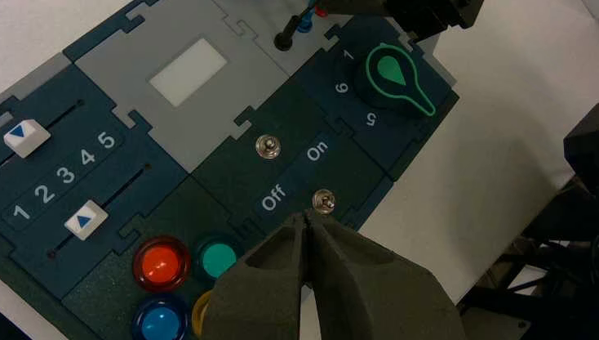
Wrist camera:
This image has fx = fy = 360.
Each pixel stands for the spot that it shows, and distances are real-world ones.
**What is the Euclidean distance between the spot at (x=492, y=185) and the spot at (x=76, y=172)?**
40.4 centimetres

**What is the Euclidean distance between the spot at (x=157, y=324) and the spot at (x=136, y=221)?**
6.1 centimetres

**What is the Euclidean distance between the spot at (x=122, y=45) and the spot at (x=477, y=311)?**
61.7 centimetres

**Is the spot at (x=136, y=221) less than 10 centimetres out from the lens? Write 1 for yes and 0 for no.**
0

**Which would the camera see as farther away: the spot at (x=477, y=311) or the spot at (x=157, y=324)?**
the spot at (x=477, y=311)

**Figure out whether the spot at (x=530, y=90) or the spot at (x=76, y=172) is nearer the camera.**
the spot at (x=76, y=172)

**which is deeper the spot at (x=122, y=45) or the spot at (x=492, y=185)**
the spot at (x=492, y=185)

